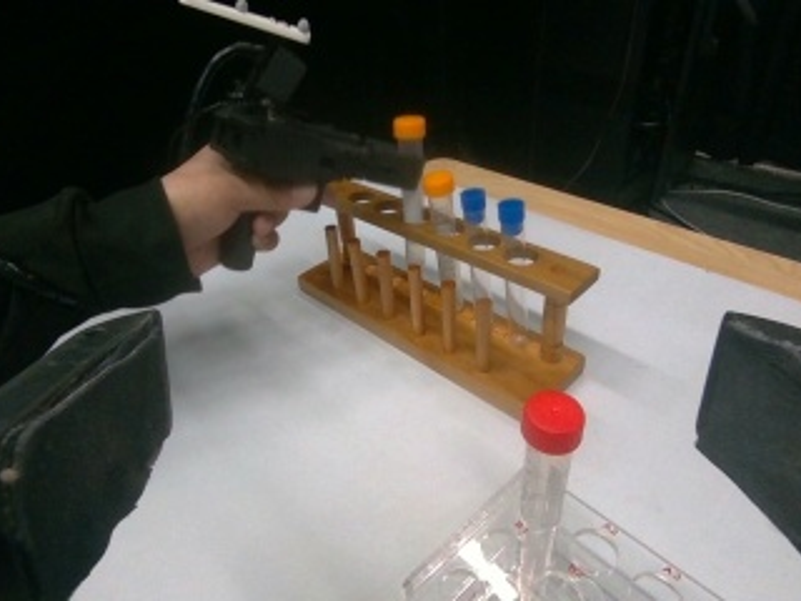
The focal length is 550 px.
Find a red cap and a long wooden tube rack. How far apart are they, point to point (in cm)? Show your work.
Red cap: pixel (551, 416), depth ≈ 18.5 cm
Long wooden tube rack: pixel (454, 331), depth ≈ 37.2 cm
Offset across the image ≈ 1.9 cm
Depth offset = 37.2 - 18.5 = 18.7 cm
Straight-line distance = √(offset across the image² + depth offset²) = √(1.9² + 18.7²) = 18.8 cm
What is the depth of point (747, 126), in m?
1.905
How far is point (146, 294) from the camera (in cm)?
34.0
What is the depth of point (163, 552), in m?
0.294
